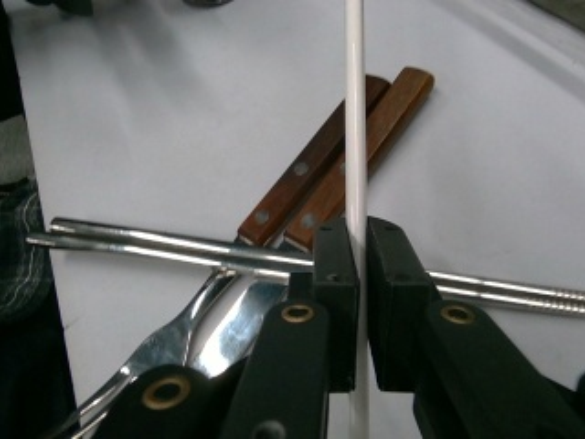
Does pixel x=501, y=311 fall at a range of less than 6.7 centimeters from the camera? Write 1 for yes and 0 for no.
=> 0
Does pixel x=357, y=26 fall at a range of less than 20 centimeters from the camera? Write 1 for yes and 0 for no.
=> 1
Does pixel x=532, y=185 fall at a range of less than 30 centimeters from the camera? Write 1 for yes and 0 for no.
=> 1
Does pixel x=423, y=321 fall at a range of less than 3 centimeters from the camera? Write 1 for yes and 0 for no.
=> 0
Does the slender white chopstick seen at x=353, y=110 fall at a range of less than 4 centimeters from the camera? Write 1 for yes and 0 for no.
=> 0
